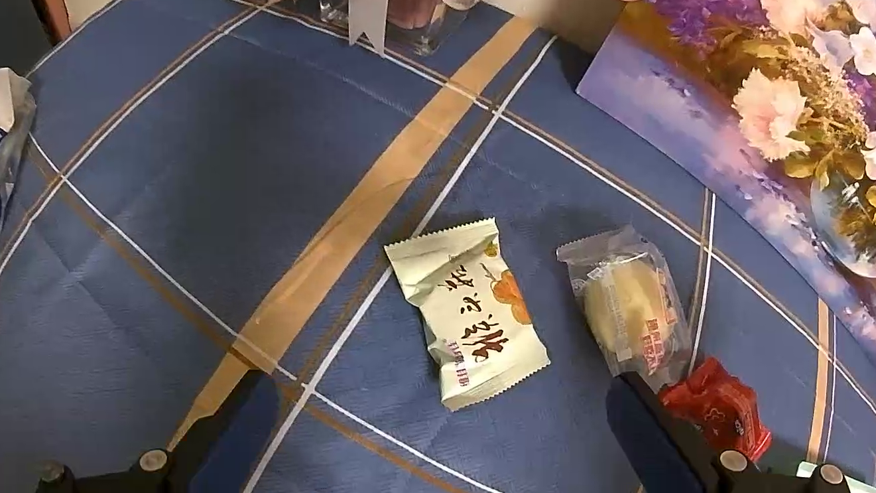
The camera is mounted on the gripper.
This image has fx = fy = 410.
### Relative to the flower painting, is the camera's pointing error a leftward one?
yes

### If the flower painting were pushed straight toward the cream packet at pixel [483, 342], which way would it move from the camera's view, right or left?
left

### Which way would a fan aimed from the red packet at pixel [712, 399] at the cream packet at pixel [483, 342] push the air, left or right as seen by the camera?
left

